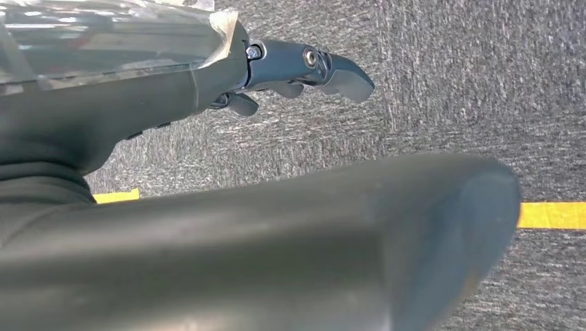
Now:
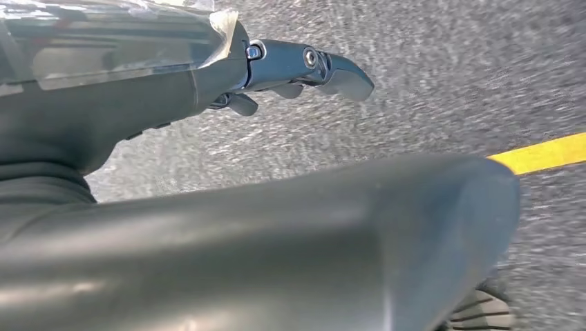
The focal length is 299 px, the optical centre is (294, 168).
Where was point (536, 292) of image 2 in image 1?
out of view
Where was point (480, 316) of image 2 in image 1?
out of view
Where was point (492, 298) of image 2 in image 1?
out of view
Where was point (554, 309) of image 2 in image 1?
out of view
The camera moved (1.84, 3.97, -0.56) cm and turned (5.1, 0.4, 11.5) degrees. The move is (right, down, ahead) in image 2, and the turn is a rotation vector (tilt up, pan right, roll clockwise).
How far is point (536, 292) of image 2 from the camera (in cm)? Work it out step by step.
Same point in image 1: out of view, so can't triangulate
Estimated depth ≈ 35.3 cm
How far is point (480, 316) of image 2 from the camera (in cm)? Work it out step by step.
Same point in image 1: out of view, so can't triangulate
Estimated depth ≈ 37.8 cm
